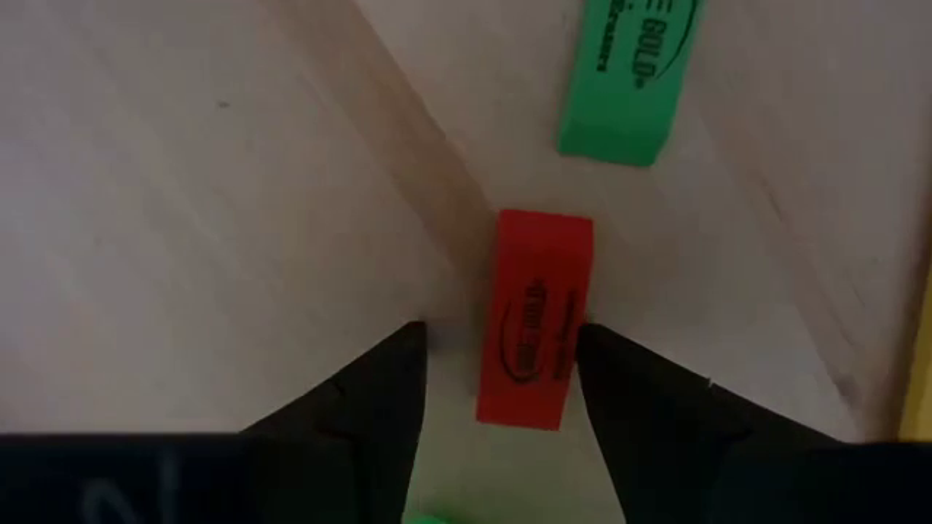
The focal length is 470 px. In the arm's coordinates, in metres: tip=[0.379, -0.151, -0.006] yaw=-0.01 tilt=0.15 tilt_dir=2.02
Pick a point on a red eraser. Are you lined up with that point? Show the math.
Red eraser: pixel (538, 342)
Spot straight below the gripper: (512, 348)
Gap right in the image ≈ 0.006 m
Gap up in the image ≈ 0.005 m
Image right, in the arm's axes = (cos(yaw), sin(yaw)) = (cos(-0.01), sin(-0.01)) = (1.000, -0.010)
Image up, in the arm's axes = (-sin(yaw), cos(yaw)) = (0.010, 1.000)
Move = gap right × image right + gap up × image up = 0.006 × (1.000, -0.010) + 0.005 × (0.010, 1.000) = (0.006, 0.005) m
New position = tip + move = (0.379, -0.151) + (0.006, 0.005) = (0.385, -0.146) m
Distance to move = √(0.006² + 0.005²) = 0.008 m
Lined up (within 0.02 m)? 0.008 < 0.02, so yes
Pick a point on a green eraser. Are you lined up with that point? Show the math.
Green eraser: pixel (624, 80)
Spot straight below the gripper: (512, 348)
Gap right in the image ≈ 0.020 m
Gap up in the image ≈ 0.057 m
Image right, in the arm's axes = (cos(yaw), sin(yaw)) = (cos(-0.01), sin(-0.01)) = (1.000, -0.010)
Image up, in the arm's axes = (-sin(yaw), cos(yaw)) = (0.010, 1.000)
Move = gap right × image right + gap up × image up = 0.020 × (1.000, -0.010) + 0.057 × (0.010, 1.000) = (0.021, 0.057) m
New position = tip + move = (0.379, -0.151) + (0.021, 0.057) = (0.400, -0.094) m
Distance to move = √(0.021² + 0.057²) = 0.061 m
Lined up (within 0.02 m)? 0.061 ≥ 0.02, so no
